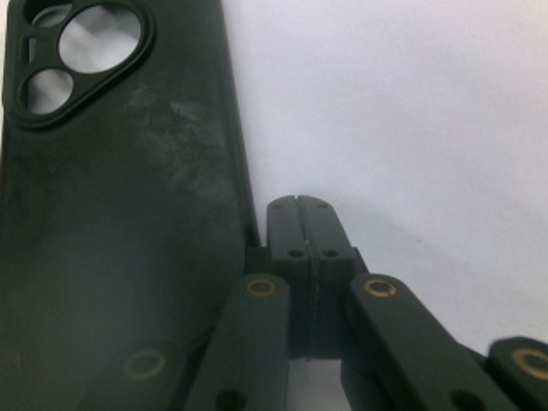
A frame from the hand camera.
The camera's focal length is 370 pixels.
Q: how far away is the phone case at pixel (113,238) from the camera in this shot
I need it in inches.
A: roughly 3.5 inches
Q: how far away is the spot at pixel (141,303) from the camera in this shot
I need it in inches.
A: roughly 3.4 inches
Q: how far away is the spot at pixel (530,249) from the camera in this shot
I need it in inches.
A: roughly 4.4 inches
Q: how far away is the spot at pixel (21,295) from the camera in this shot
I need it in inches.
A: roughly 3.5 inches
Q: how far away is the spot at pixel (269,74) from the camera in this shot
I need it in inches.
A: roughly 5.2 inches
